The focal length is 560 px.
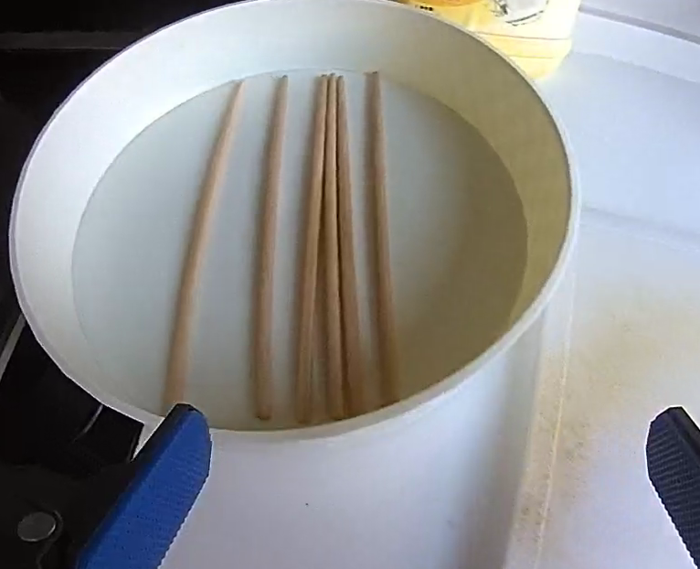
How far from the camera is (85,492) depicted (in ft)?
0.266

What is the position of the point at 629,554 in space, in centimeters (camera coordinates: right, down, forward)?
(12.4, 12.8, 21.4)

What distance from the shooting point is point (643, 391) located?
256 millimetres

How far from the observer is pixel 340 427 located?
188 millimetres

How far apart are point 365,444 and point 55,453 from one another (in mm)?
168

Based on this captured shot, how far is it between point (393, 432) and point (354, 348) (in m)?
0.046

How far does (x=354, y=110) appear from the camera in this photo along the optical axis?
13.78 inches

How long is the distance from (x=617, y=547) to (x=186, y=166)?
31.5cm

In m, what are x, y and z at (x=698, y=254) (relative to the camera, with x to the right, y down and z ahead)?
(0.215, -0.017, 0.299)

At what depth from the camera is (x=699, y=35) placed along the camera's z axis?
15.23 inches

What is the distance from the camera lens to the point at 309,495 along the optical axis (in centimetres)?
25.0

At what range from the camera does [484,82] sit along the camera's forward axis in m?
0.316

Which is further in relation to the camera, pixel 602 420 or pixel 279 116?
pixel 279 116

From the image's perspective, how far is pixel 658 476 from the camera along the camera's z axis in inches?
3.86

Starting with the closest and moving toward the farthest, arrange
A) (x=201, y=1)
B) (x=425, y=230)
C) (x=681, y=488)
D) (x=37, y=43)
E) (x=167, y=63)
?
1. (x=681, y=488)
2. (x=425, y=230)
3. (x=167, y=63)
4. (x=201, y=1)
5. (x=37, y=43)

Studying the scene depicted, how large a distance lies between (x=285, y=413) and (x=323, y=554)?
6.8cm

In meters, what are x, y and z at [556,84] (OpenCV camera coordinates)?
(0.162, -0.159, 0.403)

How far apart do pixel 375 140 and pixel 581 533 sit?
0.246 meters

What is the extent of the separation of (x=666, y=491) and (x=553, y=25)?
35.5cm

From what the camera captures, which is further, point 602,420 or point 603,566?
point 602,420

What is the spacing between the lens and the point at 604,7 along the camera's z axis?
0.400 metres

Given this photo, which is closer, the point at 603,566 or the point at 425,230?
the point at 603,566

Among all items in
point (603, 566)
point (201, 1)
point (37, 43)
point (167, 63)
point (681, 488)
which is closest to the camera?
point (681, 488)
